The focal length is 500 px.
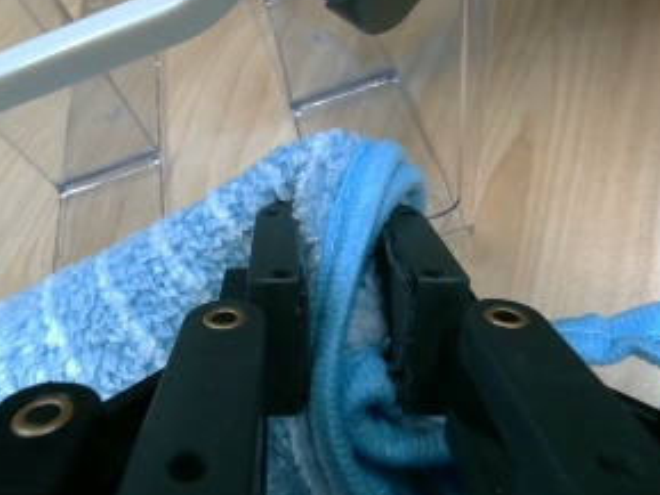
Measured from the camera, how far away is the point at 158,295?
11.2cm

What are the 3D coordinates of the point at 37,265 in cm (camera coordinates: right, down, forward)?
(-11.2, 0.7, 18.3)

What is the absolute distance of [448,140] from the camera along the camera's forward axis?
17.0 centimetres

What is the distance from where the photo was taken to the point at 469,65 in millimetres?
186

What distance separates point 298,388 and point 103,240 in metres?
0.13

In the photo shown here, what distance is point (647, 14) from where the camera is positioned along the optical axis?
0.588ft

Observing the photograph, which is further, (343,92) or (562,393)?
(343,92)

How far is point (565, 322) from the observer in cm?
12.2

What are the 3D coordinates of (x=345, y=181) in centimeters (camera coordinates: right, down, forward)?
(0.3, -1.4, 10.6)

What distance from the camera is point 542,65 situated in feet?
0.58

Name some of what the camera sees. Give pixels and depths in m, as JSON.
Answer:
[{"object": "folded blue striped cloth", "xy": [101, 313], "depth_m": 0.113}]

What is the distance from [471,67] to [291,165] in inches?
4.01

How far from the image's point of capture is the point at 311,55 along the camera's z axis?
0.21 meters

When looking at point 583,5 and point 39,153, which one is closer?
point 583,5

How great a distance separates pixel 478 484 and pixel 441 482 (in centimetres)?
2.1

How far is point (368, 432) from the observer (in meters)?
0.09

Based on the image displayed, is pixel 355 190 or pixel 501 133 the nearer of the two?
pixel 355 190

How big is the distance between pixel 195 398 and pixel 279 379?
0.086ft
